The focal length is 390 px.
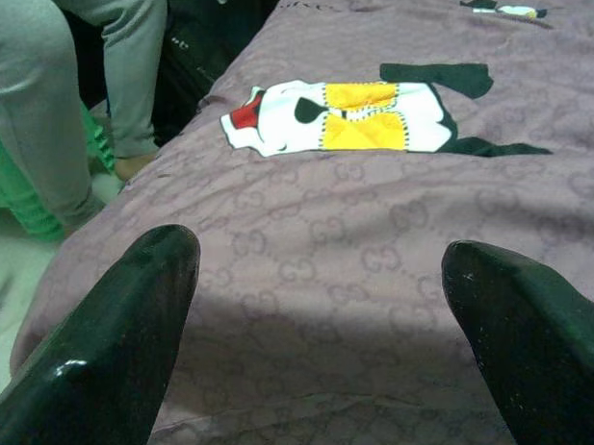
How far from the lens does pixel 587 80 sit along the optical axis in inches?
13.54

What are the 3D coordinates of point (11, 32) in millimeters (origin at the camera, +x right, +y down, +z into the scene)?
(-396, -264, 547)

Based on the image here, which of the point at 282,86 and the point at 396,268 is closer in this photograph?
the point at 396,268

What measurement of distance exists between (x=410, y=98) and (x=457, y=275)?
276 millimetres

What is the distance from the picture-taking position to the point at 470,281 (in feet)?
0.294

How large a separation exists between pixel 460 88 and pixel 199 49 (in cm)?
91.2

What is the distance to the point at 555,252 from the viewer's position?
0.515 ft

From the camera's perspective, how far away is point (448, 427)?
0.206m

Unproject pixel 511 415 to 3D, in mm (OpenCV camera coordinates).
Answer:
(40, 36, 73)

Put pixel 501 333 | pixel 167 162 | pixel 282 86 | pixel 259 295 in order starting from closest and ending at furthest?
pixel 501 333 < pixel 259 295 < pixel 167 162 < pixel 282 86

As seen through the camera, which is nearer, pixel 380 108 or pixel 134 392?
pixel 134 392

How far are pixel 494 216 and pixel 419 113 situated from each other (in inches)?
6.68

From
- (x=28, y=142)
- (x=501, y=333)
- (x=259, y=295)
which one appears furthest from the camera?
(x=28, y=142)

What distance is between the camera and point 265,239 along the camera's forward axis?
182 millimetres

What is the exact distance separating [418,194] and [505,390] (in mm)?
119

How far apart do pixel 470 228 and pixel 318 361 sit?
0.086 meters

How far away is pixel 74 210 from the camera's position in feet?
2.620

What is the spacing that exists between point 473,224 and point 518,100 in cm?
20.7

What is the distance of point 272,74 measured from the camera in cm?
42.0

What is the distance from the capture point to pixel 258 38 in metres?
0.558

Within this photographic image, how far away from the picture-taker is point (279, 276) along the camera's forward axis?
0.165 metres

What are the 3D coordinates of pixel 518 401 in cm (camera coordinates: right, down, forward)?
(4.0, 3.2, 7.1)

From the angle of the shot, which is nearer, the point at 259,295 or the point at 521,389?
the point at 521,389
